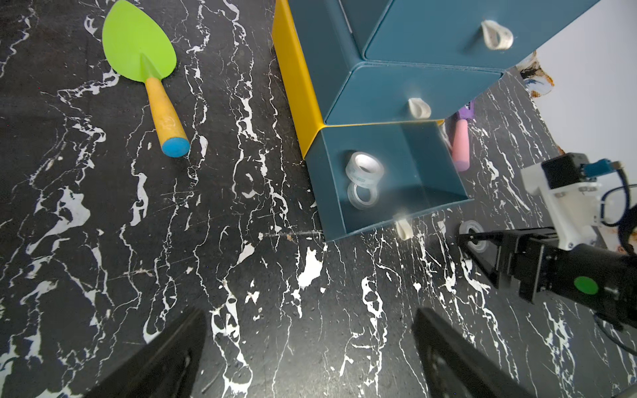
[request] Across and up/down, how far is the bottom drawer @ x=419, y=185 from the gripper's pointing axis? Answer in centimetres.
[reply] 16.4 centimetres to the right, 5.5 centimetres down.
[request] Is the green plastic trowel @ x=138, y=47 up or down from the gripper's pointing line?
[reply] Up.
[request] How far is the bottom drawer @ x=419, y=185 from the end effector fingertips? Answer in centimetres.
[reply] 30.1 centimetres.
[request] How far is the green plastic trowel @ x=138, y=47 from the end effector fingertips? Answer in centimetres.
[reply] 34.9 centimetres.
